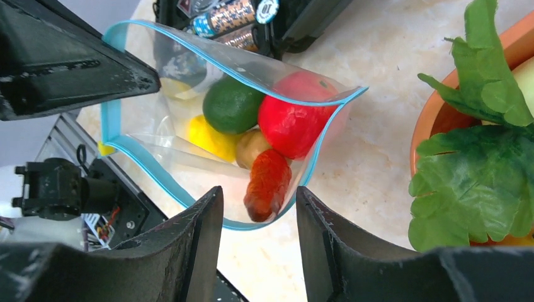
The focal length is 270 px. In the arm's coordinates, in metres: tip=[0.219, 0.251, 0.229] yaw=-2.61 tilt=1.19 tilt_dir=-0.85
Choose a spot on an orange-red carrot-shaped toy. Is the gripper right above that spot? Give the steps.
Orange-red carrot-shaped toy: pixel (258, 207)
Going straight down, the gripper lands at: (339, 212)
Offset right in the image ≈ -0.007 m
Offset up in the image ≈ -0.008 m
Image right, in the arm's axes = (cos(yaw), sin(yaw)) = (cos(-2.61), sin(-2.61)) = (-0.862, -0.507)
Image up, in the arm's axes = (-sin(yaw), cos(yaw)) = (0.507, -0.862)
Move = offset right · image right + offset up · image up = -0.007 · (-0.862, -0.507) + (-0.008) · (0.507, -0.862) = (0.002, 0.010) m
Target = tip + move = (0.219, 0.251) + (0.002, 0.010) = (0.221, 0.261) m
Length of the move = √(0.002² + 0.010²) = 0.010 m
Lined up (within 0.02 m)? 0.010 < 0.02, so yes
